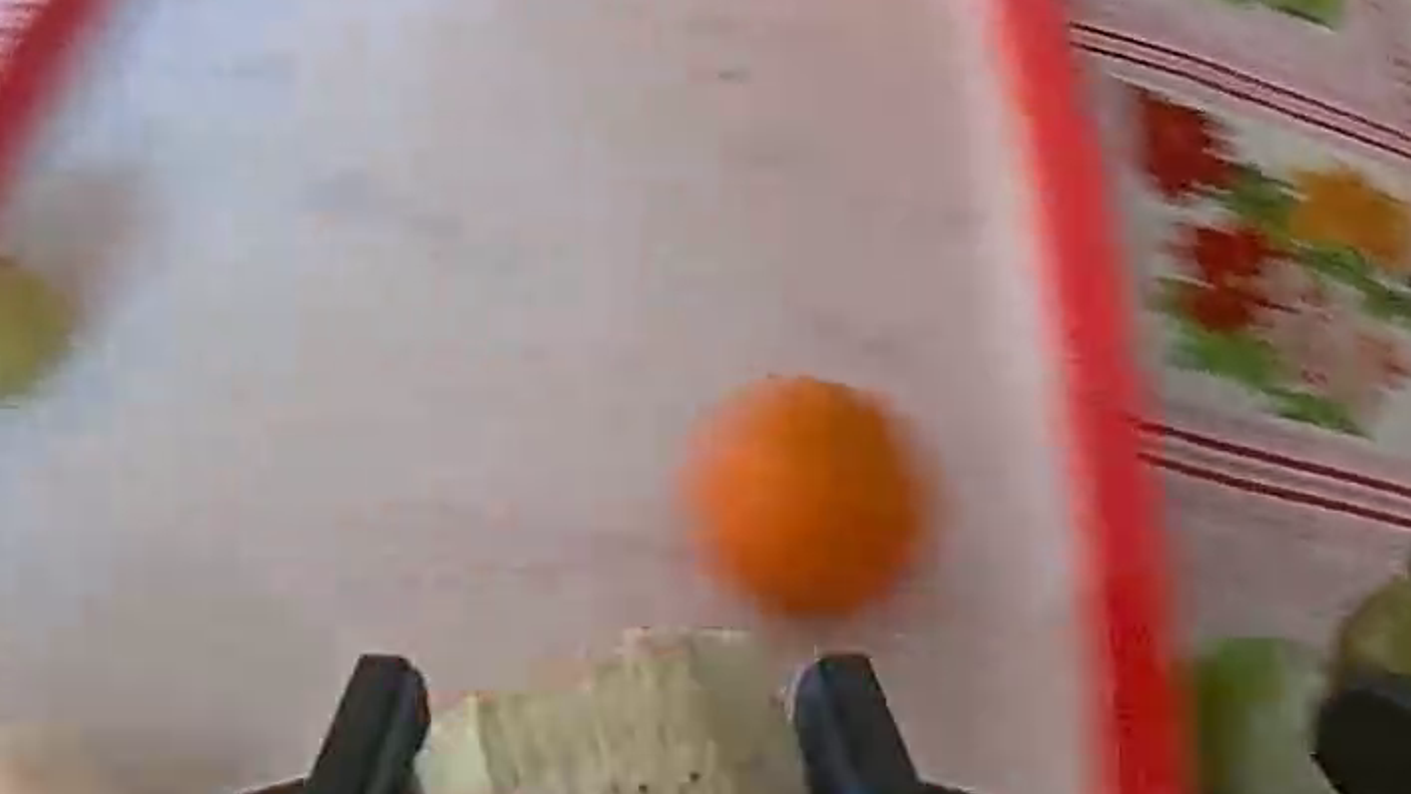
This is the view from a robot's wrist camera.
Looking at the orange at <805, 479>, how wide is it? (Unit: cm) 3.5 centimetres
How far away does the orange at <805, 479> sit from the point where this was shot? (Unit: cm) 17.0 centimetres
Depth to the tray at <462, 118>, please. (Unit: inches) 9.5 inches
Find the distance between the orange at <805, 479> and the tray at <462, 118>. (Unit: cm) 11.3 centimetres
